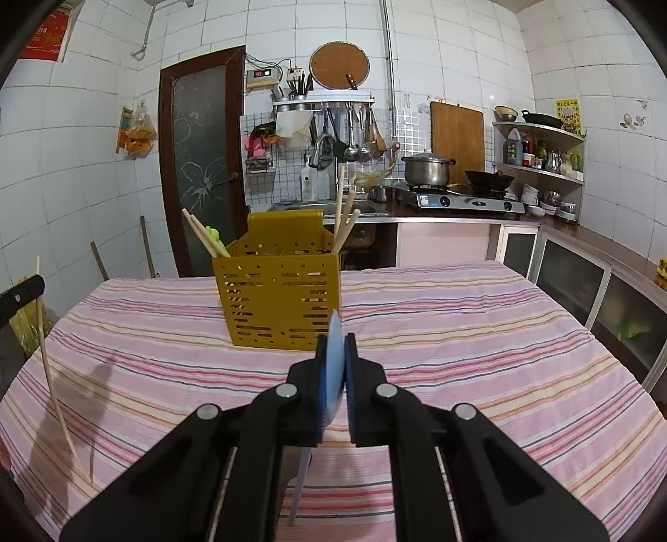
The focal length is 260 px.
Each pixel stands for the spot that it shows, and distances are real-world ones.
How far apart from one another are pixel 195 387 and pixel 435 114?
181.8cm

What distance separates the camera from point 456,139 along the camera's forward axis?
4.662ft

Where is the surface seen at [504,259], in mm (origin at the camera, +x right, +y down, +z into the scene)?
(933, -82, 1188)

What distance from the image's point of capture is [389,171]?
1484 millimetres

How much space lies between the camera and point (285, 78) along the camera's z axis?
3.977ft

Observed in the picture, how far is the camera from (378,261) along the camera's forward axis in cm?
130.4

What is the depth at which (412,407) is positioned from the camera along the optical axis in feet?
0.214

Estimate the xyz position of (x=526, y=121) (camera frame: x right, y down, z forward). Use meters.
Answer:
(1.340, -1.064, 1.175)

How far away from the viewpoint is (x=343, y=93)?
1266mm

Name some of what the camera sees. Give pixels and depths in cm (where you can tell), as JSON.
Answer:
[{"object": "pot", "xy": [430, 171], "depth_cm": 114.4}, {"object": "light blue spoon", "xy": [334, 367]}, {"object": "holder", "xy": [284, 300], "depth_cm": 29.6}]

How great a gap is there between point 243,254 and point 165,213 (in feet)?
5.366

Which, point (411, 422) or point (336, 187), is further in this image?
point (336, 187)

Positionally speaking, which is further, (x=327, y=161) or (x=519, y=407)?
(x=327, y=161)

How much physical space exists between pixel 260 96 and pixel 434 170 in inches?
43.98

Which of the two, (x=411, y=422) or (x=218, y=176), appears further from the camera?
(x=218, y=176)

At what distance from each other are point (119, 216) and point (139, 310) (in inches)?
55.92

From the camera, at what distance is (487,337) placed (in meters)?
0.309

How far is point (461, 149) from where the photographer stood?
4.739ft
